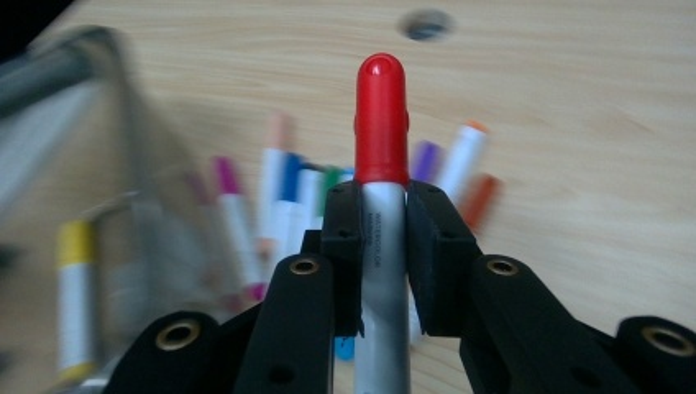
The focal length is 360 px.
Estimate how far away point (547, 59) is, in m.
0.303
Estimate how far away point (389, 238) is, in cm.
9.6
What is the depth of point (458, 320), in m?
0.079
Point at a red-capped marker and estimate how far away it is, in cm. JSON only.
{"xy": [380, 123], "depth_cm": 11.3}
